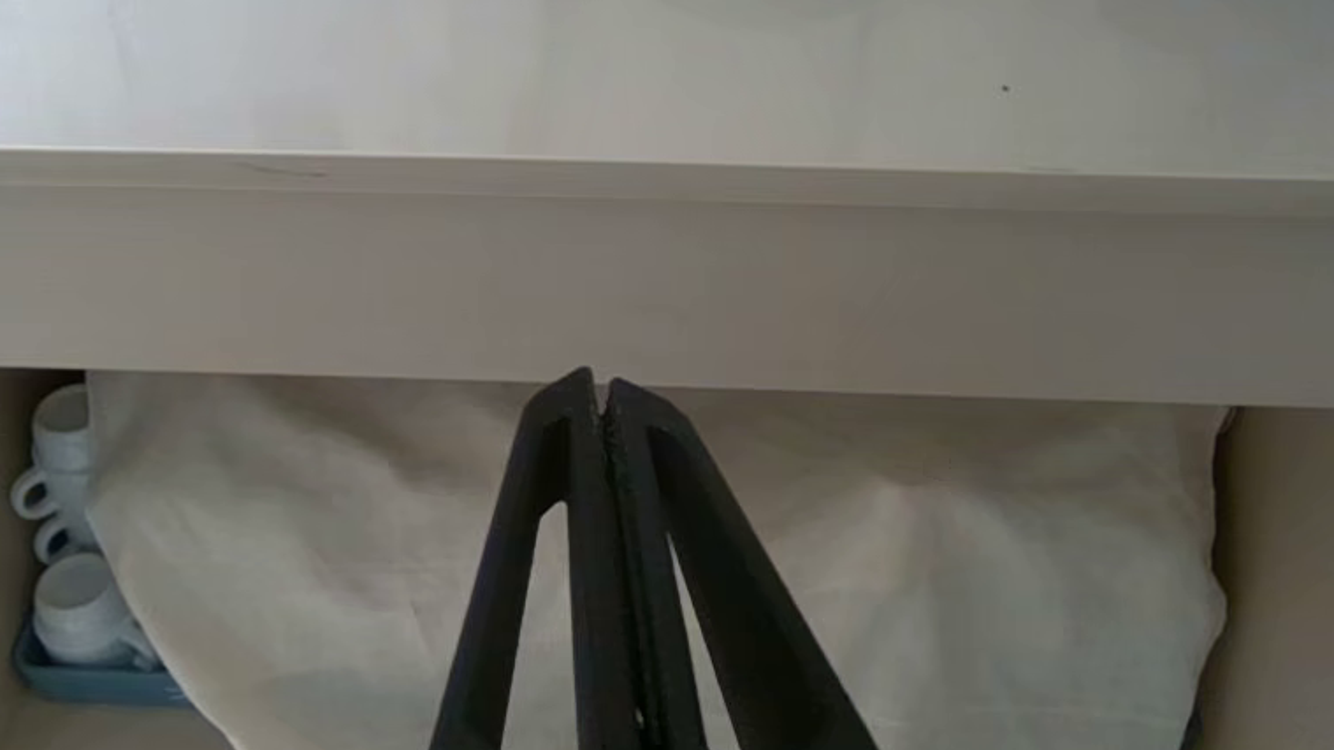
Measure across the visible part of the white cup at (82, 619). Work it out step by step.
True size ≈ 7.7 cm
Edge pixels: (53, 565), (106, 664)
Size in pixels = √((106 - 53)² + (664 - 565)²) = 112 px
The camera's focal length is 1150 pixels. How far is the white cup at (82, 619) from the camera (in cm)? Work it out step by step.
Distance = focal length × true size / size in pixels = 1150 × 7.7 / 112 = 79.1 cm
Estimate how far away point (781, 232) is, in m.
0.395
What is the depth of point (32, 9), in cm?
47.5
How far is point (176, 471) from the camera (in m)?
0.727
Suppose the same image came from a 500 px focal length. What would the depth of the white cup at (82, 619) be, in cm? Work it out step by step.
Distance = focal length × true size / size in pixels = 500 × 7.7 / 112 = 34.4 cm
